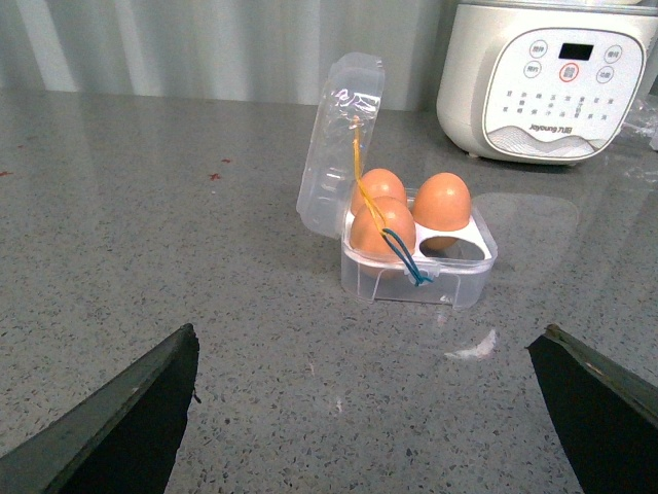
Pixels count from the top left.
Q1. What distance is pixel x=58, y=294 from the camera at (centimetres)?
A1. It's 25.8 cm away.

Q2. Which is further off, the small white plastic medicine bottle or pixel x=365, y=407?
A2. I can't answer that: there isn't a small white plastic medicine bottle in the photo.

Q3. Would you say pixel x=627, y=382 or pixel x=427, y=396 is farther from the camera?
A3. It's pixel x=427, y=396.

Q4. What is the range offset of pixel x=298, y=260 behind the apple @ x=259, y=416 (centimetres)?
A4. I can't answer that: there isn't an apple in the photo.

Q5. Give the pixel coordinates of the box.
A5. x=410, y=283

